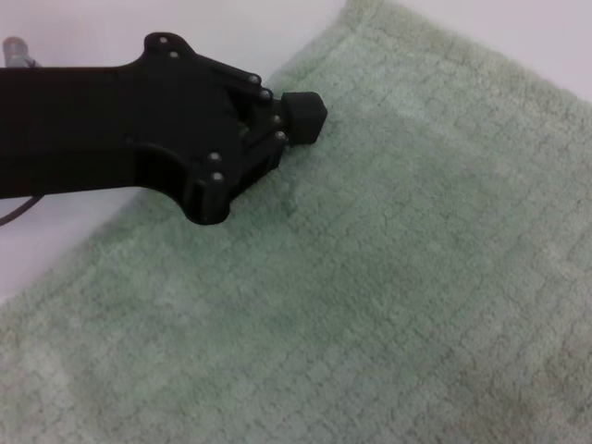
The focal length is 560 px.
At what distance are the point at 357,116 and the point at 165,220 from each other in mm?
103

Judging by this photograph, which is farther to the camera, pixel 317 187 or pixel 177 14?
pixel 177 14

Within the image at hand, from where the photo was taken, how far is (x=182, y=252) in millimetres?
248

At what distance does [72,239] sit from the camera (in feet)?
0.86

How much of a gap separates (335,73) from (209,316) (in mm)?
137

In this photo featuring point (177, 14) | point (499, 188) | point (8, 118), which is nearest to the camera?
point (8, 118)

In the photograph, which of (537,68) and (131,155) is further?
(537,68)

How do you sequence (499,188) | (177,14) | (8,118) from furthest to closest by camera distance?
(177,14) → (499,188) → (8,118)

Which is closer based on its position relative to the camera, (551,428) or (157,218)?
(551,428)

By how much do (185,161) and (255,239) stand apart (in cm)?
5.7

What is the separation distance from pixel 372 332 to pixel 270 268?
0.05m

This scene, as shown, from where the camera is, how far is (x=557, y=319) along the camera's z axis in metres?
0.21

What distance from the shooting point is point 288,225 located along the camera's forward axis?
248 millimetres

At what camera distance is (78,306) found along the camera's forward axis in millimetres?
243

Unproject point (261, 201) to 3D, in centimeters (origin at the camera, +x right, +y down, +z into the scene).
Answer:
(-1.9, -1.0, 25.5)

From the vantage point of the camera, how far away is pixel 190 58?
0.757 feet

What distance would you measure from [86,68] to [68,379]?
0.402 ft

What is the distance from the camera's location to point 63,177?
0.20 m

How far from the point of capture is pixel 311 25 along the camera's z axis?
1.004 ft

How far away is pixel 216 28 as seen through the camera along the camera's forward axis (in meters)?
0.32

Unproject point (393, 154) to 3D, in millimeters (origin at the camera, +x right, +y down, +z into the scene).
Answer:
(42, -31, 257)

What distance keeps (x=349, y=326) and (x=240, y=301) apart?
0.154ft

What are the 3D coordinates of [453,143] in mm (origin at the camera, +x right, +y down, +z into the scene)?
(69, -36, 255)
